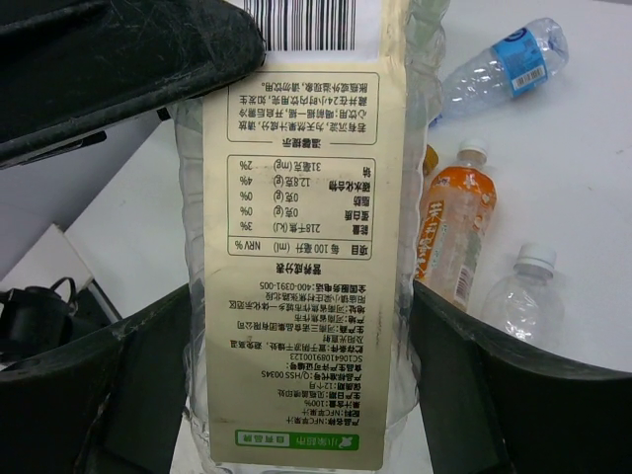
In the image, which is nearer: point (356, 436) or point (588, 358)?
point (356, 436)

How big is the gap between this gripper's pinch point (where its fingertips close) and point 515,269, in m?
0.28

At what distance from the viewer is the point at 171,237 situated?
0.58m

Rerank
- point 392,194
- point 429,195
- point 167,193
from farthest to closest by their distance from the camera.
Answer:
point 167,193
point 429,195
point 392,194

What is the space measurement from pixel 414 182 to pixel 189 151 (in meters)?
0.06

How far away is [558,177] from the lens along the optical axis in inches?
15.88

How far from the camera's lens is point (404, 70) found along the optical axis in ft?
0.32

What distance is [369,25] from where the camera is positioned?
0.10 metres

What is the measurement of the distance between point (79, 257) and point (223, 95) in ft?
2.15

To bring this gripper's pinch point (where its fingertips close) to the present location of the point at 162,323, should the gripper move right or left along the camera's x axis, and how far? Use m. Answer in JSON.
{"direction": "left", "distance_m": 0.037}

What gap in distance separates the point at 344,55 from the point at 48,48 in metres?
0.07

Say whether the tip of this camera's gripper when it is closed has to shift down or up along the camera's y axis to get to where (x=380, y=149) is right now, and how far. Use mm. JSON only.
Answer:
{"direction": "up", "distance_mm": 42}

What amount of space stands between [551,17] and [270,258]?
0.57 metres

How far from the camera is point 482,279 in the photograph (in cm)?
39.0

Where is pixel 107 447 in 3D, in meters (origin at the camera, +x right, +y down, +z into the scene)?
(-0.043, 0.042, 0.078)

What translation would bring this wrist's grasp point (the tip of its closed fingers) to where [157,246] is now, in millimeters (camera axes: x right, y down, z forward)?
(-235, -10, 435)

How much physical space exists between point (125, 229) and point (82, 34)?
0.60 m

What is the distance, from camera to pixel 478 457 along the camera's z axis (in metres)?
0.08

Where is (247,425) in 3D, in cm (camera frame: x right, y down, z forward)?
(-2.0, 5.3, 11.0)

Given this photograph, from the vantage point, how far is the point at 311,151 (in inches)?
3.91

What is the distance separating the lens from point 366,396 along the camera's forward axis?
109 millimetres

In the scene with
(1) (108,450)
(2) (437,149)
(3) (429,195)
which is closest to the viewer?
(1) (108,450)

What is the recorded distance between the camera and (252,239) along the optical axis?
10.3cm

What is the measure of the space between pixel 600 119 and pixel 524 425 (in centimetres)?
46.9

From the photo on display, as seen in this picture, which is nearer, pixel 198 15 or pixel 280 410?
pixel 198 15

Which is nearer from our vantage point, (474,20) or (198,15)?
(198,15)

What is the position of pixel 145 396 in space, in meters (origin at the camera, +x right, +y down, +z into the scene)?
(-0.042, 0.038, 0.095)
